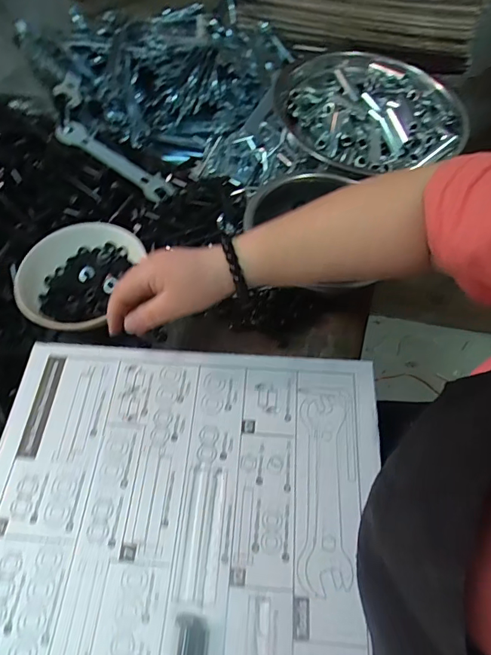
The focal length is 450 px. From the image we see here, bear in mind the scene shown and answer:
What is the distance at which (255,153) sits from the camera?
0.62 m

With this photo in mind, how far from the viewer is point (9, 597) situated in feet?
1.11

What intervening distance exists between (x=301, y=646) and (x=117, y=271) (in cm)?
40.0

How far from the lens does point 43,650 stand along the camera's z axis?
32.1 centimetres

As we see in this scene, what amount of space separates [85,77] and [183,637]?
0.70 metres

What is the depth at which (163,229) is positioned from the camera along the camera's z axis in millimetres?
535

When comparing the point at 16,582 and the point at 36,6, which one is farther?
the point at 36,6

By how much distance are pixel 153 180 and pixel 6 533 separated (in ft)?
1.34

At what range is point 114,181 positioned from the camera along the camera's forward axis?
1.808 feet

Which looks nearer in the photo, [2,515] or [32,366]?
[2,515]

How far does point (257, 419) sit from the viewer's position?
16.24 inches

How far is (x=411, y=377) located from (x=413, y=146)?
0.83m

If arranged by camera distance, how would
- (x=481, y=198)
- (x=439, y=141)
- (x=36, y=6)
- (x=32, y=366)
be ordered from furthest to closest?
(x=36, y=6), (x=439, y=141), (x=32, y=366), (x=481, y=198)

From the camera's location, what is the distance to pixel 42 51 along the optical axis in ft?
2.16

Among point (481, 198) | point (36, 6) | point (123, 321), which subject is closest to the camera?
point (481, 198)

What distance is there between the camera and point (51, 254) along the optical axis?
0.52m

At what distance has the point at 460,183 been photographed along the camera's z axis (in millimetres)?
331

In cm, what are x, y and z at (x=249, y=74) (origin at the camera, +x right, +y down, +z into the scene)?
(0.6, -39.5, 70.3)

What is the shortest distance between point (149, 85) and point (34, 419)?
0.53 metres

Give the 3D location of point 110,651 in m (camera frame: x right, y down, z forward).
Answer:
(-0.096, 0.230, 0.321)

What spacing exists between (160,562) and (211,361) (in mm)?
180

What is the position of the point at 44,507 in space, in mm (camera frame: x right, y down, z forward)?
(-166, 149, 373)

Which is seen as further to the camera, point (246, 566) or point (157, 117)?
point (157, 117)
